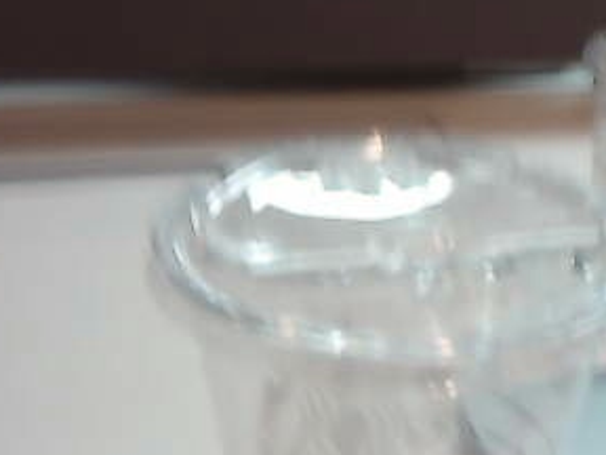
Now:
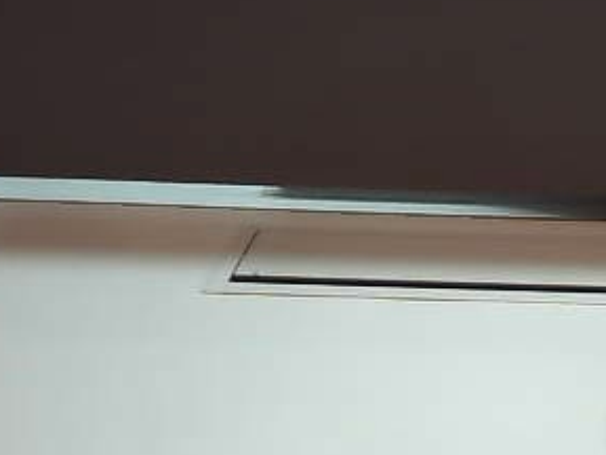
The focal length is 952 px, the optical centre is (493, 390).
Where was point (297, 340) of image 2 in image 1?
out of view
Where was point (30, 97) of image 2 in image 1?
out of view
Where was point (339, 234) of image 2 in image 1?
out of view
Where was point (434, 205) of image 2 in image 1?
[38, 79]
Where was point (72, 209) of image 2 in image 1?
out of view
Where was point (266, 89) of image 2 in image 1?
out of view
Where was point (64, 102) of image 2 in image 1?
out of view
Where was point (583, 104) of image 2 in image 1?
out of view
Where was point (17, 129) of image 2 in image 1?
out of view
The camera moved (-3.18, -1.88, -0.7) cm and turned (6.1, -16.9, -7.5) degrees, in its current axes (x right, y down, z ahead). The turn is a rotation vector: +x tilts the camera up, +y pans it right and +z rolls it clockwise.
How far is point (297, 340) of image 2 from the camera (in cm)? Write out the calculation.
In image 1: out of view, so can't triangulate
Depth ≈ 53.7 cm
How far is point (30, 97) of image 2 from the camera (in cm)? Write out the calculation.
In image 1: out of view, so can't triangulate
Depth ≈ 66.8 cm
